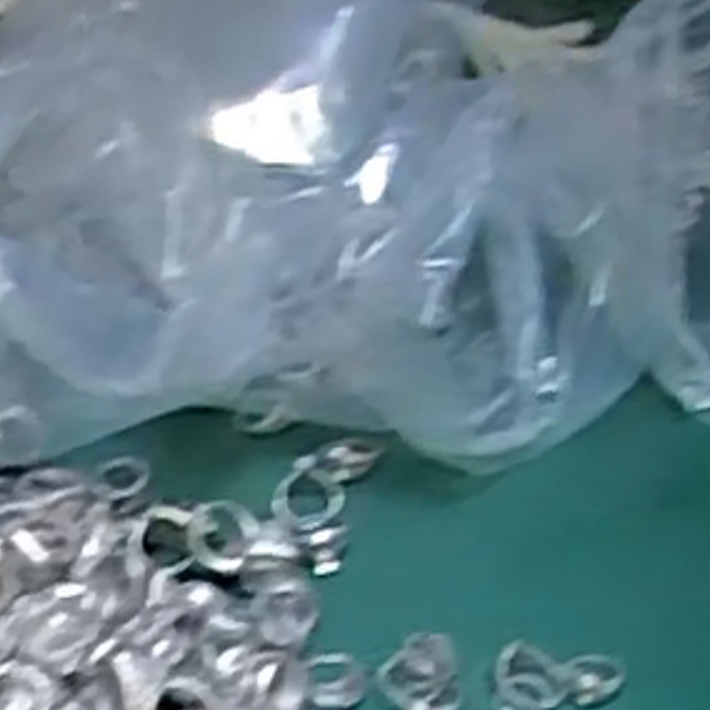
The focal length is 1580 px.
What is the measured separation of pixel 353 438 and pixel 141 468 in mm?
89

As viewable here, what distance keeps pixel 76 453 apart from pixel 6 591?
11.4 cm

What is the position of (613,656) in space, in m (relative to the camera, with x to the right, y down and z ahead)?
(0.092, 0.107, 0.563)

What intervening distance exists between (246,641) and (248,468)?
4.44 inches

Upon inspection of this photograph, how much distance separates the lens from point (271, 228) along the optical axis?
72.1 centimetres

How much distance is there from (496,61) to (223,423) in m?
0.345

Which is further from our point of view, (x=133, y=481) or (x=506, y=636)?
(x=133, y=481)

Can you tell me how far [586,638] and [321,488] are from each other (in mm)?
129

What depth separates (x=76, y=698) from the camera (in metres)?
0.510

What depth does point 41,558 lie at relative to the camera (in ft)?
1.751

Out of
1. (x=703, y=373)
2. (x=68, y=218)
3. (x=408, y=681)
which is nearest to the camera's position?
(x=408, y=681)

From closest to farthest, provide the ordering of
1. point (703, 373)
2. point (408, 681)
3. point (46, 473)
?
1. point (408, 681)
2. point (46, 473)
3. point (703, 373)

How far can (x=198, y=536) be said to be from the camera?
619mm

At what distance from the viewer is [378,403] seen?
66.8 centimetres

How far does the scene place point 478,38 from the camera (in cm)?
89.2

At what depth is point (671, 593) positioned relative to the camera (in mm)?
591

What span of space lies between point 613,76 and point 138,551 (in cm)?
27.0

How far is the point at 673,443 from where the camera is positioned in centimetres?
66.1

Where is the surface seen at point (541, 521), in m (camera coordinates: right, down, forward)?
(0.074, 0.066, 0.628)

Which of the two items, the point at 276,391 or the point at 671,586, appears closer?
the point at 671,586

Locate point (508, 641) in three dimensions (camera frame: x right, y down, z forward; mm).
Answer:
(55, 102, 563)

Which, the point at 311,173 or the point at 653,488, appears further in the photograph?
the point at 311,173

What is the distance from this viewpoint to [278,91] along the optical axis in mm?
829
